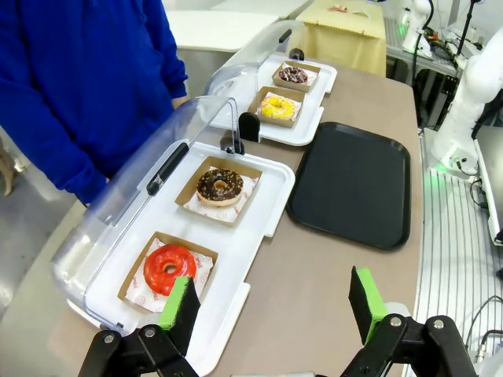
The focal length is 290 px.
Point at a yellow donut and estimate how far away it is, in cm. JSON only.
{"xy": [276, 107], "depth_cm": 73.6}
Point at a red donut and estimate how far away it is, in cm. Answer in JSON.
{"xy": [169, 267], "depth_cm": 45.8}
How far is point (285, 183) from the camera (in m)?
0.59
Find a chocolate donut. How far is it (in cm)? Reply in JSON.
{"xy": [219, 187], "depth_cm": 57.0}
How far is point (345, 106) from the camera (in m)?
0.81
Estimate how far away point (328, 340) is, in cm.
40.7
